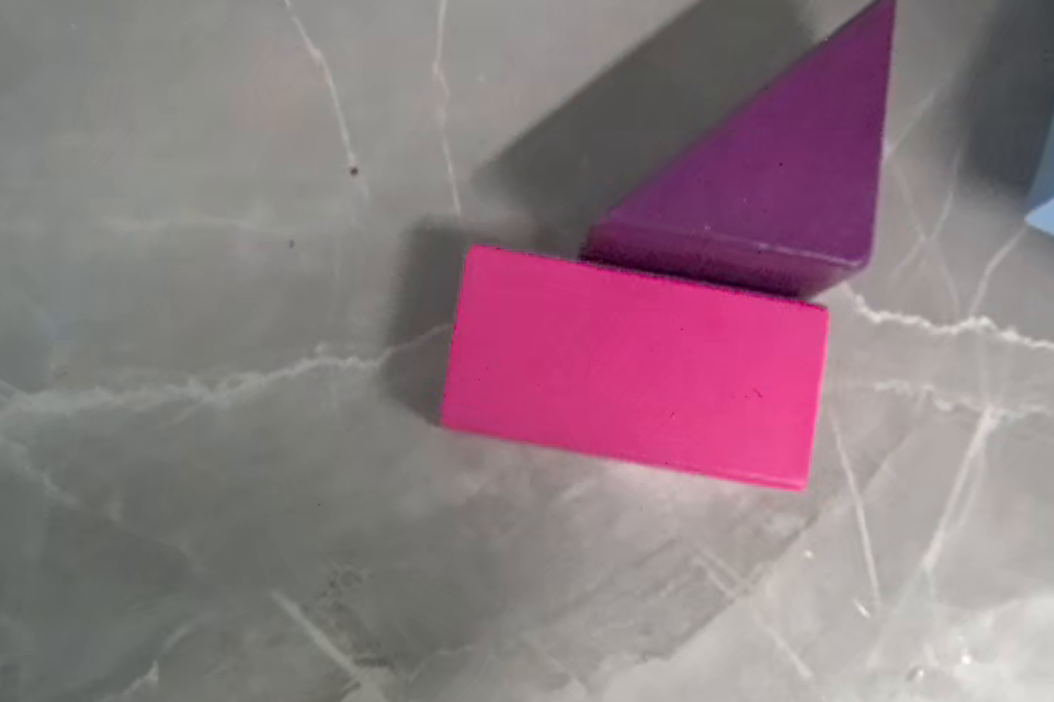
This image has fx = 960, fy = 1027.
Distance of the magenta block at pixel 597,359 from the lens (m)? Answer in JSON. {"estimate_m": 0.152}
Sanity check: how long is the magenta block at pixel 597,359 really (m)? Answer in JSON. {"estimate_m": 0.059}
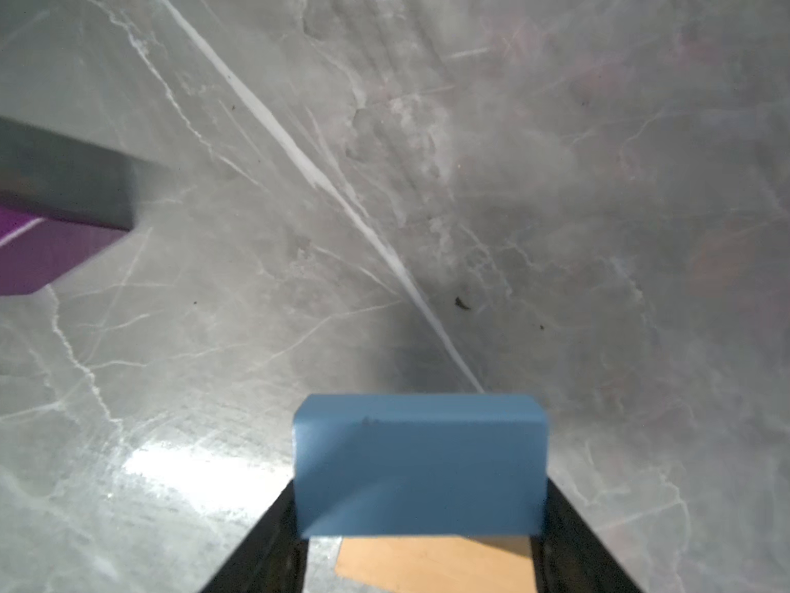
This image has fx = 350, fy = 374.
Distance of the blue block at pixel 406,465 from the lens (m)? Answer in JSON. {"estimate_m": 0.079}
Sanity check: how long is the blue block at pixel 406,465 really (m)? Answer in JSON. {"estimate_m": 0.058}
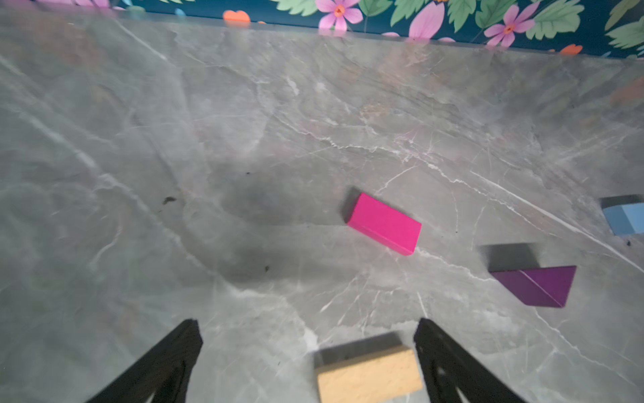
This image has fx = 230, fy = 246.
Distance of the magenta block at pixel 376,220 from the lens (m)? Answer in JSON. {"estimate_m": 0.200}
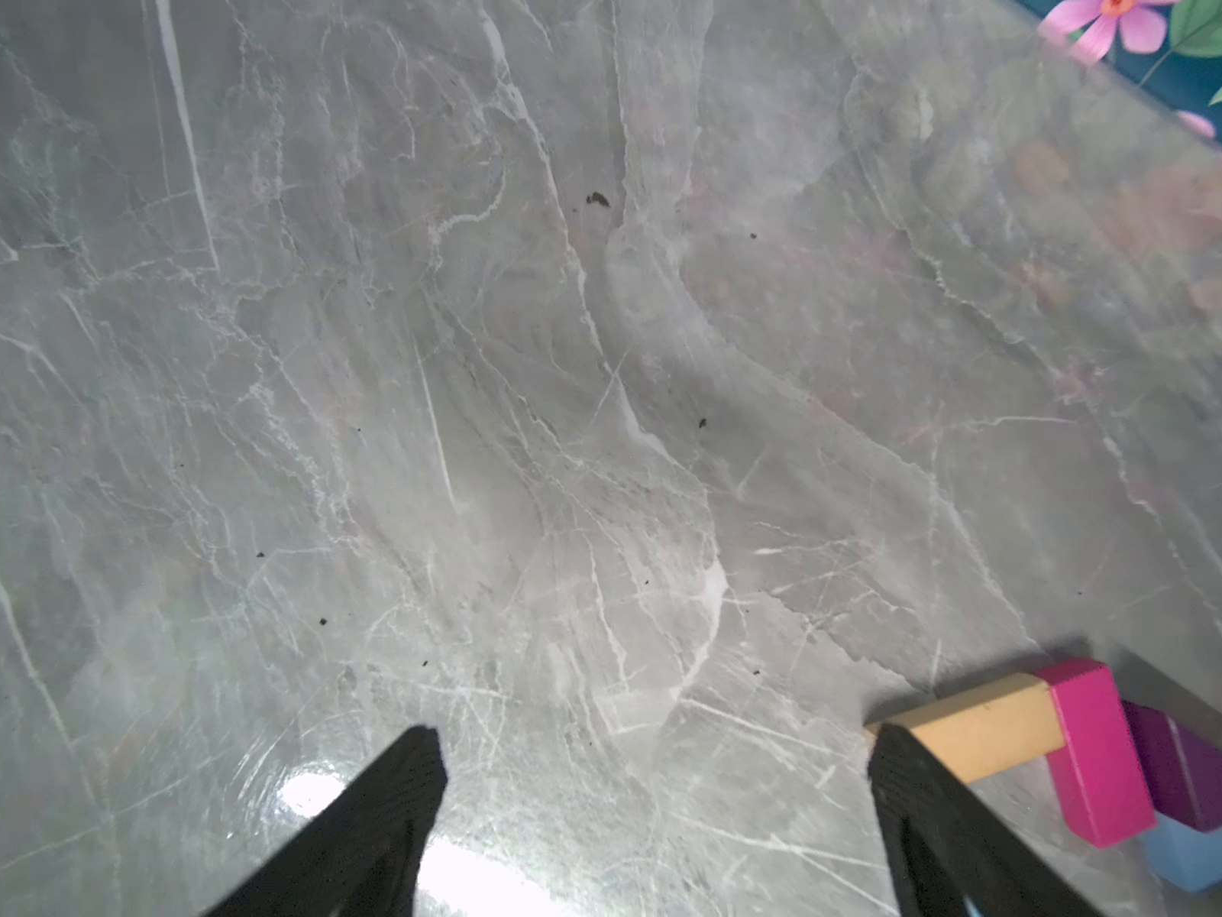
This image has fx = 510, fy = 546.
Distance of the wooden block at pixel 992,727 from the lens (m)? Answer in JSON. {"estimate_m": 0.204}
